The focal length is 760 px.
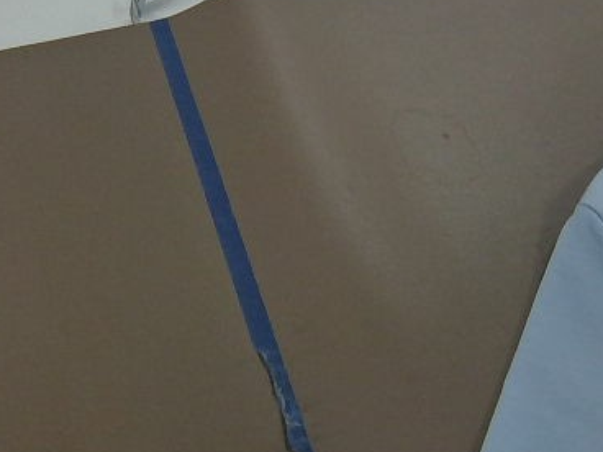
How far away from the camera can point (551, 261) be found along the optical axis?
299mm

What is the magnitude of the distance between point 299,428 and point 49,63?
0.595 ft

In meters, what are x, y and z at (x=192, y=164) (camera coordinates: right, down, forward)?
(-0.043, -0.024, 0.299)

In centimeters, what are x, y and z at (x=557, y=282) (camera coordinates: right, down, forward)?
(9.7, 2.1, 29.4)

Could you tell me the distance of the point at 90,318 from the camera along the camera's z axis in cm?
26.2

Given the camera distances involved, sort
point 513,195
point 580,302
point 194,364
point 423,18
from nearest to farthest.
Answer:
1. point 194,364
2. point 580,302
3. point 513,195
4. point 423,18

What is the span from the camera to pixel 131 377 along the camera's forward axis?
254 millimetres

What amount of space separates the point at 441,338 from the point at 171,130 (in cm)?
13.3

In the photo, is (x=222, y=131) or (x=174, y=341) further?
(x=222, y=131)

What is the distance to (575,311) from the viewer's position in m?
0.288

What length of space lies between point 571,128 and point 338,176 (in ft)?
0.356

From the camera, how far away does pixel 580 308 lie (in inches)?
11.39

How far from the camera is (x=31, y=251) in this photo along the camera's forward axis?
0.271 m

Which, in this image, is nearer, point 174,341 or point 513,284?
point 174,341

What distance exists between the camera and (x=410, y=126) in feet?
1.060

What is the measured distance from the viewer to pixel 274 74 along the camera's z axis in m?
0.326

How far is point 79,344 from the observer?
0.257 m

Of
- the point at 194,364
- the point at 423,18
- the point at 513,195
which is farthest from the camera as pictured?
the point at 423,18

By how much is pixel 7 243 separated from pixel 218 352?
8.7cm

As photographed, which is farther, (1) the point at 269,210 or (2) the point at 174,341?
(1) the point at 269,210

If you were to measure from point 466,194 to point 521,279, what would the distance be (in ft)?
0.134

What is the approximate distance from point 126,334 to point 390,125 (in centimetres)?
14.0

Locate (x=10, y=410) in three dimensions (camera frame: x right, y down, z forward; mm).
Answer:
(-94, 60, 243)
